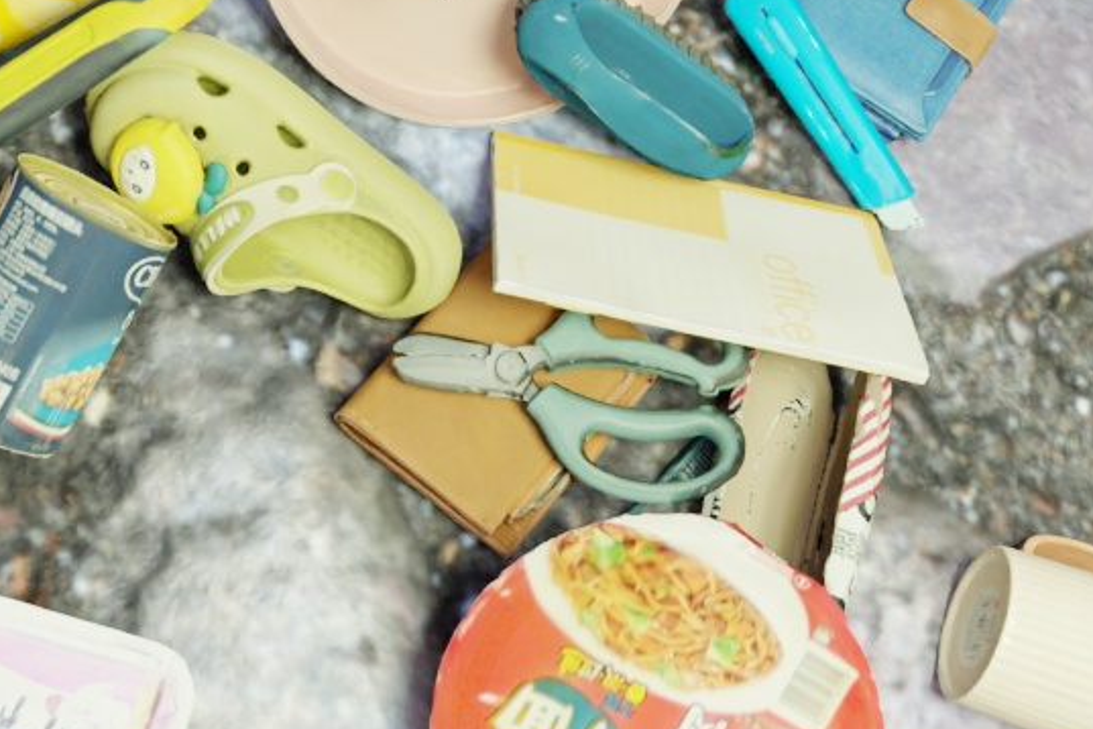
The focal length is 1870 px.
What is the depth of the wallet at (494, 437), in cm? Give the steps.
Endpoints: (559, 310), (414, 490)
Actual size ≈ 10.9 cm
Size in pixels = √((559 − 414)² + (490 − 310)²) = 231 px
Distance = focal length × actual size / size in pixels = 1870 × 10.9 / 231 = 88.2 cm
